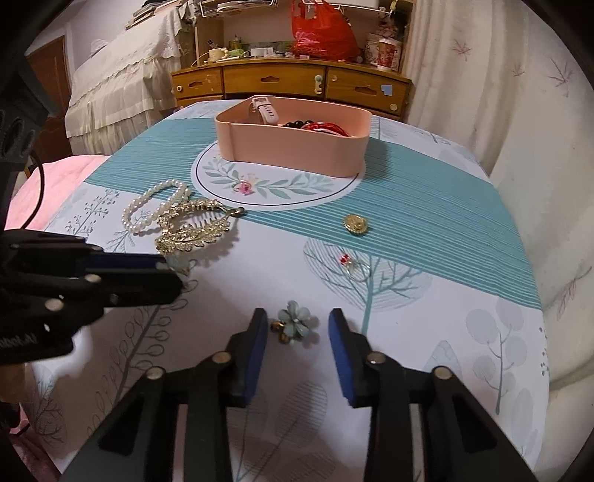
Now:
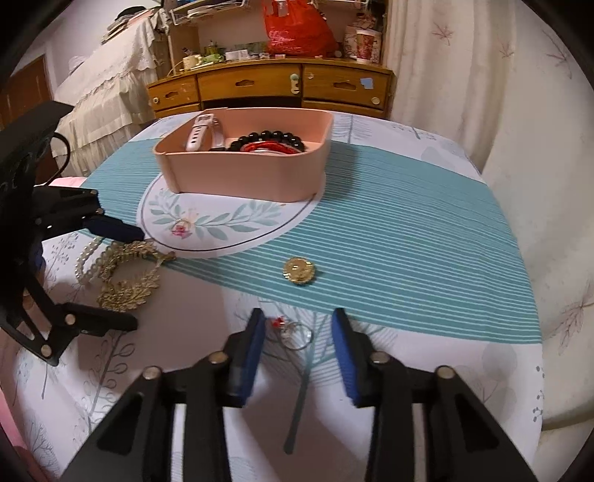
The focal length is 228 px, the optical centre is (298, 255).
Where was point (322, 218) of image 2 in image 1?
[367, 191]
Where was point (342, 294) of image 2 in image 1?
[388, 245]
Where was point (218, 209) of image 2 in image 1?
[276, 176]
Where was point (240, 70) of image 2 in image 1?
[266, 66]
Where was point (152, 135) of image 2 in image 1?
[190, 115]
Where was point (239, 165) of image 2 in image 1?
[301, 140]
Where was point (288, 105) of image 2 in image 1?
hidden
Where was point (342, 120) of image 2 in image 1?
[371, 120]
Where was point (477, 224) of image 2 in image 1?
[485, 212]
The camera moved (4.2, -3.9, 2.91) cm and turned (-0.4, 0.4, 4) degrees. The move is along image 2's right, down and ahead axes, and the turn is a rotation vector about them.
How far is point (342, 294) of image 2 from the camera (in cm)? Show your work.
In image 1: (388, 245)
Lens distortion: too large to triangulate
Estimated depth ≈ 14.0 cm
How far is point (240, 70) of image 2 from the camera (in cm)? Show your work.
In image 1: (266, 66)
Lens distortion: too large to triangulate
Estimated depth ≈ 69.3 cm
